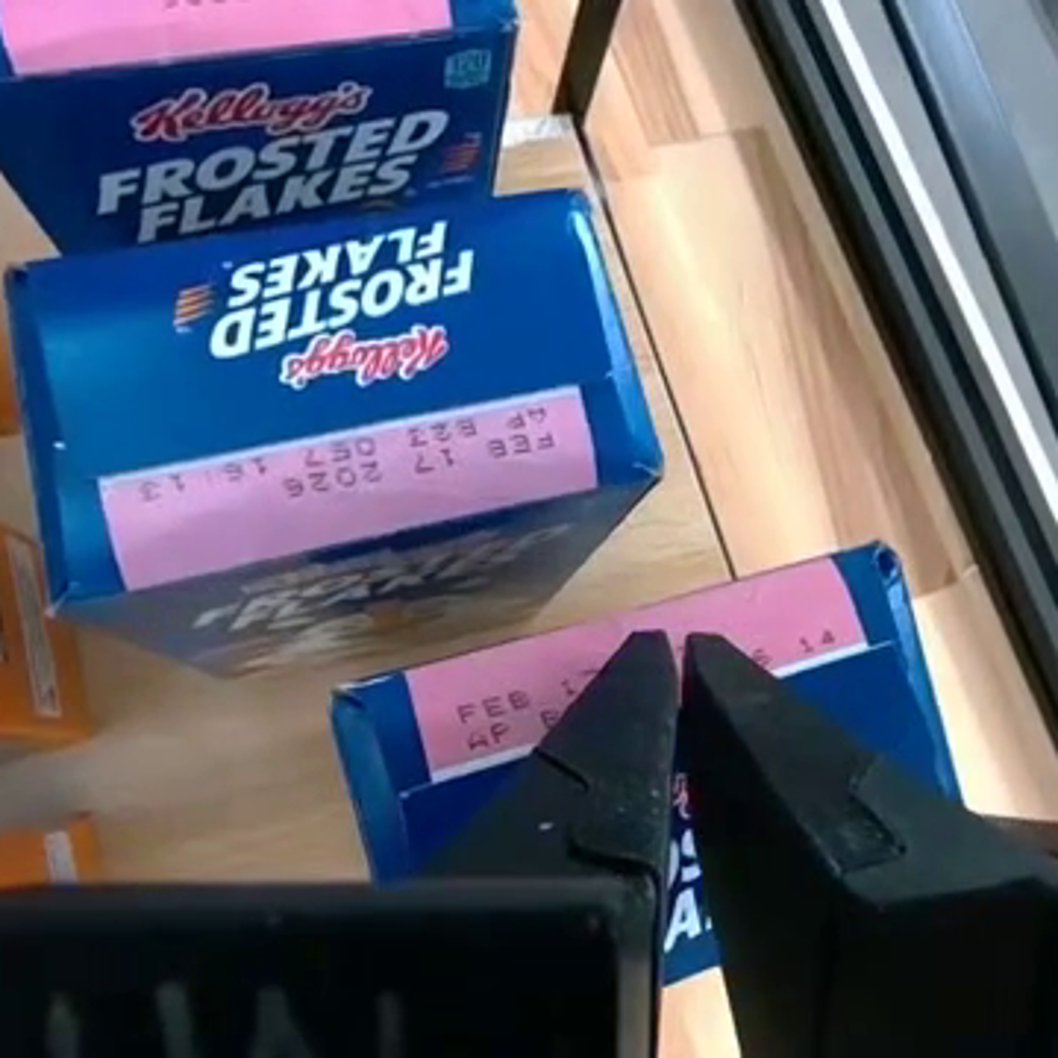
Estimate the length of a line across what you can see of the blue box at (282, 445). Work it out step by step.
True span ≈ 6.9 cm
Edge pixels: (32, 481), (640, 396)
Apparent span = √((640 - 32)² + (481 - 396)²) = 614 px
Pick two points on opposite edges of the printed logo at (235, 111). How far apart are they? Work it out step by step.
True span ≈ 3.2 cm
Edge pixels: (130, 120), (367, 100)
Apparent span = √((367 - 130)² + (120 - 100)²) = 238 px
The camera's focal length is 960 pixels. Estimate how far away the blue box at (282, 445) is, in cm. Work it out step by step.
Distance = focal length × true span / apparent span = 960 × 6.9 / 614 = 10.8 cm
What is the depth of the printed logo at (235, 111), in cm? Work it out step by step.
Distance = focal length × true span / apparent span = 960 × 3.2 / 238 = 12.9 cm
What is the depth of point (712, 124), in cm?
33.3
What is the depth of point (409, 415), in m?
0.11
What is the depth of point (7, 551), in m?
0.18
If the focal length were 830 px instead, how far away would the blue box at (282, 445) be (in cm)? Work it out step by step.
Distance = focal length × true span / apparent span = 830 × 6.9 / 614 = 9.3 cm
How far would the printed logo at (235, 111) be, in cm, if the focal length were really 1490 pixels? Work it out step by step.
Distance = focal length × true span / apparent span = 1490 × 3.2 / 238 = 20.0 cm
